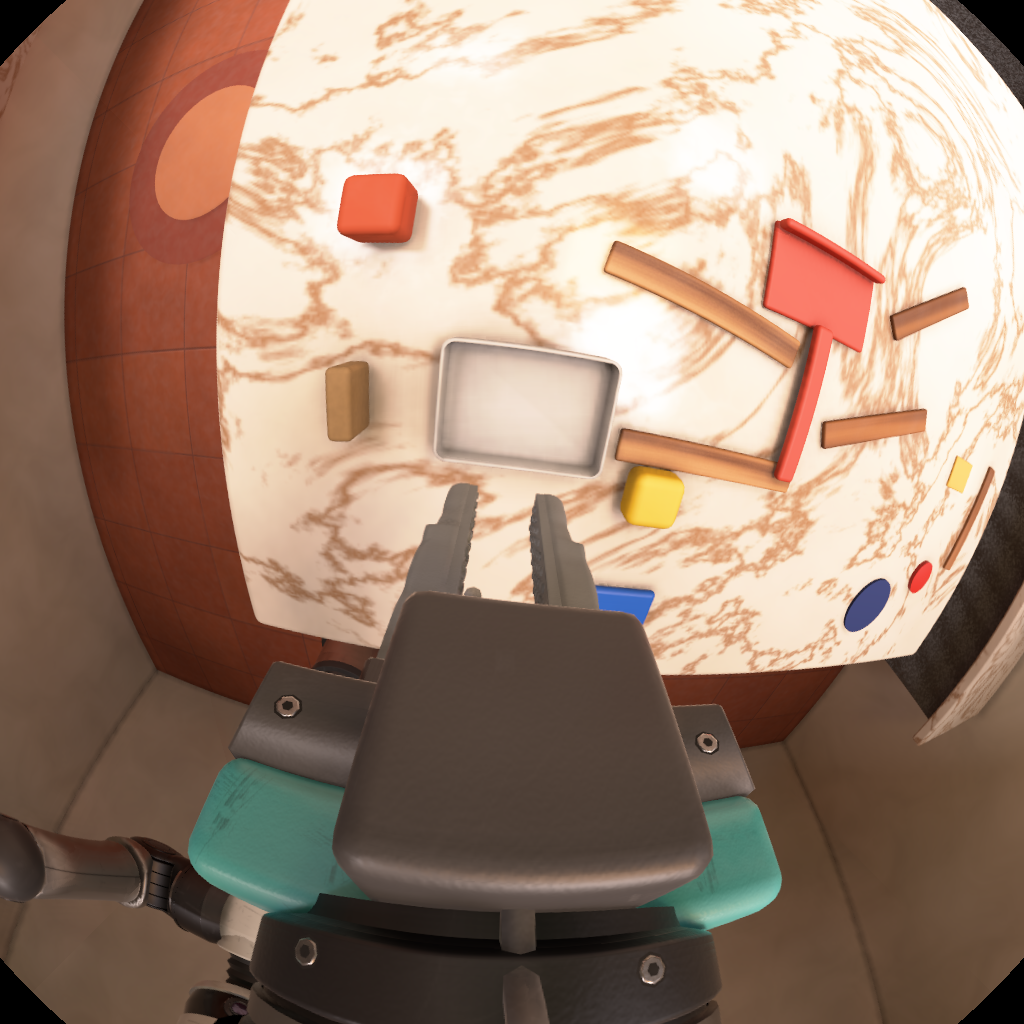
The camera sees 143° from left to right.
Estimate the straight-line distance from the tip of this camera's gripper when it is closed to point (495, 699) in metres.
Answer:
0.134

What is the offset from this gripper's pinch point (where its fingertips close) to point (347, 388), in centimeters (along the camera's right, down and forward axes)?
(-12.1, -9.1, 11.3)

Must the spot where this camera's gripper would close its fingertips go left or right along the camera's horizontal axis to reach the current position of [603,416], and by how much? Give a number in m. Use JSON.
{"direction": "right", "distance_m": 0.080}

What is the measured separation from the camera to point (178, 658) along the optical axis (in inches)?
71.67

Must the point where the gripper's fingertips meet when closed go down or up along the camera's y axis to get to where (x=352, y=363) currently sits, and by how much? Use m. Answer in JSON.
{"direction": "up", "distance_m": 0.117}

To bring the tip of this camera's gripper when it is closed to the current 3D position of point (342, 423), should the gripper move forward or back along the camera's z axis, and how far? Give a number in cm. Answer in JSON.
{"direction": "forward", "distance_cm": 12.3}

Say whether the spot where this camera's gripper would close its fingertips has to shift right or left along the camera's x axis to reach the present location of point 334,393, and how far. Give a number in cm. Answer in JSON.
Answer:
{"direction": "left", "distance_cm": 13.1}

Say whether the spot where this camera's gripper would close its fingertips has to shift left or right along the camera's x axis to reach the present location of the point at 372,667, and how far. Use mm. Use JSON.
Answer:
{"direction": "left", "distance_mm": 23}

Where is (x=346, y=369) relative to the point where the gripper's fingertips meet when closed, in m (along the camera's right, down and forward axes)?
(-0.120, -0.104, 0.107)

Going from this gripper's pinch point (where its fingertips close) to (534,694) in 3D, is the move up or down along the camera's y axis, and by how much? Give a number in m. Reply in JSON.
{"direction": "down", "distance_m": 0.020}

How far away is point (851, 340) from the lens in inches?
11.24

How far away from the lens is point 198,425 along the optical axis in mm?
1206

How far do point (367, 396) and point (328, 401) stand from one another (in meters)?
0.045

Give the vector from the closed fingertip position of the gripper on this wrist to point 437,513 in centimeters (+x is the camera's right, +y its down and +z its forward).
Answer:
(-6.7, 0.3, 21.4)

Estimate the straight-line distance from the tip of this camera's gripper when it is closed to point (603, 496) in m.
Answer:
0.224

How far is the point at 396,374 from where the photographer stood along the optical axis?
0.324 meters

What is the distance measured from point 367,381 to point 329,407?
47 mm

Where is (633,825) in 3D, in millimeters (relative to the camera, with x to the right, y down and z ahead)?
(10, 25, 25)

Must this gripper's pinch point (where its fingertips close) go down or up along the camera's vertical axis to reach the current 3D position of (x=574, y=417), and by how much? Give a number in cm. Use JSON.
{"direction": "up", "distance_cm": 7.8}

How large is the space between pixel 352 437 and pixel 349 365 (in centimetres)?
5.7
